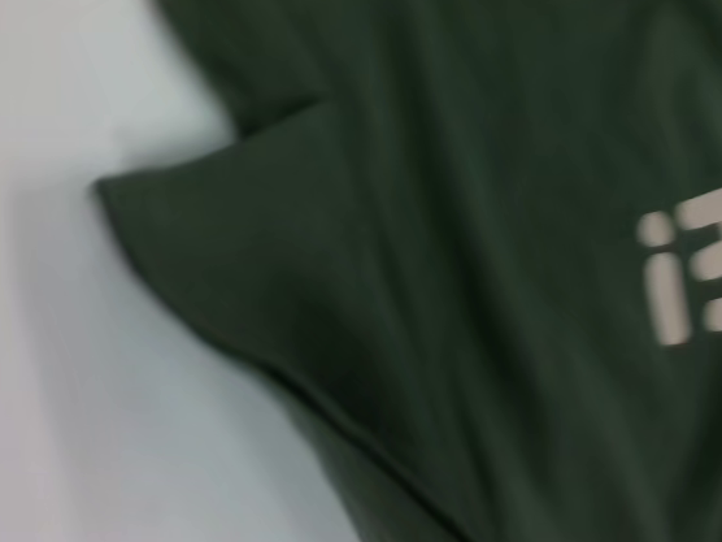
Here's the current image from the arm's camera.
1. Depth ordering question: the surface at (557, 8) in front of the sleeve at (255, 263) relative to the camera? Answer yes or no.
No
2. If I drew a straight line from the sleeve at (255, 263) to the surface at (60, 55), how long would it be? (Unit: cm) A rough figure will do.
Around 9 cm.
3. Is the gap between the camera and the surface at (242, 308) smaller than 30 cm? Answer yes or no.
Yes
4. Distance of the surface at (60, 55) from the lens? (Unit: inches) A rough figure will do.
The depth is 10 in.
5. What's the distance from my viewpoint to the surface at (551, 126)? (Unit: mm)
It's about 307 mm away.
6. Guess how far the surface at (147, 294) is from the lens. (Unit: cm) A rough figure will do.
It's roughly 25 cm from the lens.
